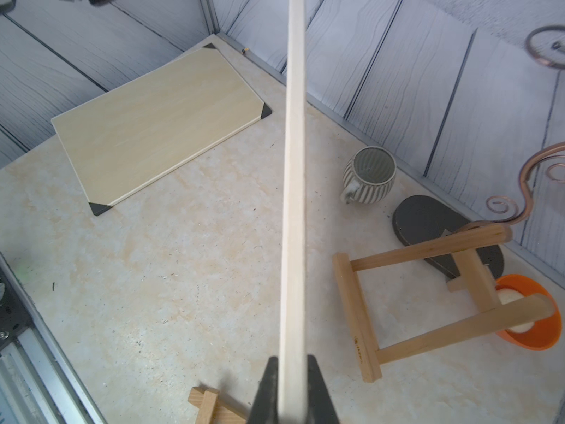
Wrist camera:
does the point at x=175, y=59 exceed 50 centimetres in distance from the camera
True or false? true
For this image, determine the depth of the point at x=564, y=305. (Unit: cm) approximately 40.8 centimetres
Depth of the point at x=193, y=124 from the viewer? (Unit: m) approximately 0.597 metres
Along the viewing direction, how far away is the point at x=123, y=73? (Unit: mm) approximately 676 millimetres
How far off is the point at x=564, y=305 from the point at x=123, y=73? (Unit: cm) approximately 110.9 centimetres
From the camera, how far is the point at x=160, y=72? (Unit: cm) approximately 67.3 centimetres
